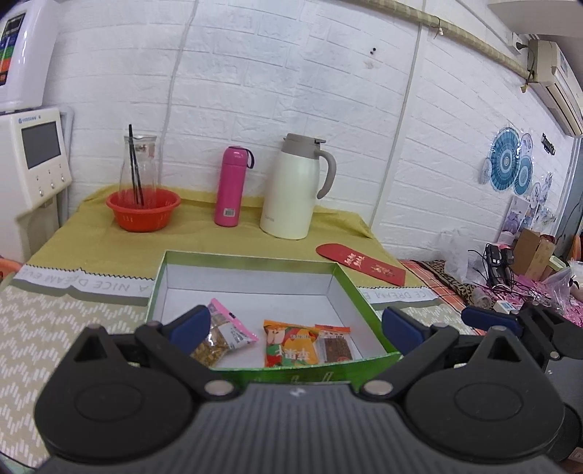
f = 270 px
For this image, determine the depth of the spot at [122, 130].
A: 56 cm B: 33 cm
A: 56 cm
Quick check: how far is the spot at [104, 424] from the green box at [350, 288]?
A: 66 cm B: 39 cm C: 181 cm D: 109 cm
B: 39 cm
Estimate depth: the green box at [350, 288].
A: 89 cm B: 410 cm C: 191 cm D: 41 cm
D: 41 cm
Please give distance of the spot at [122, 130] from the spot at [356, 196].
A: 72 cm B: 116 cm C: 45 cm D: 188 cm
A: 72 cm
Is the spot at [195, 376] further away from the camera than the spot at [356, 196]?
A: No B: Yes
A: No
